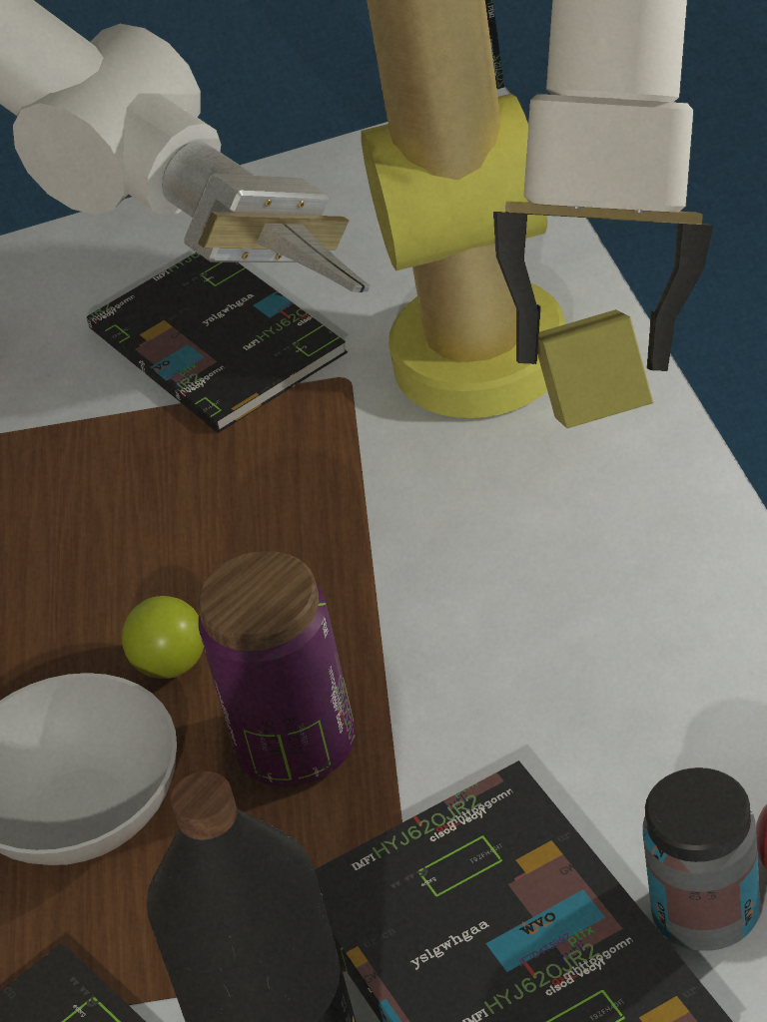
Along the viewing direction, how far away is the bowl at (80, 766)? Reply in plain English.
About 1.60 meters from the camera.
What's the distance from my viewpoint to the jar at (276, 668)? Reply in plain English.
I'd estimate 1.49 meters.
How far would I have to move to get from the cube at (593, 368) to the jar at (276, 668) in a straight line? Reply in plain English.
Looks like 0.32 meters.
How far away from the viewer does the surface at (619, 964) sit? Reply in plain English.
It's about 1.41 meters away.
What's the z-distance of the cube at (593, 368) from the camera? Reply in plain English.
Maybe 1.29 meters.
Let me know the depth of the book at (216, 337). Reply in plain English.
About 1.90 meters.
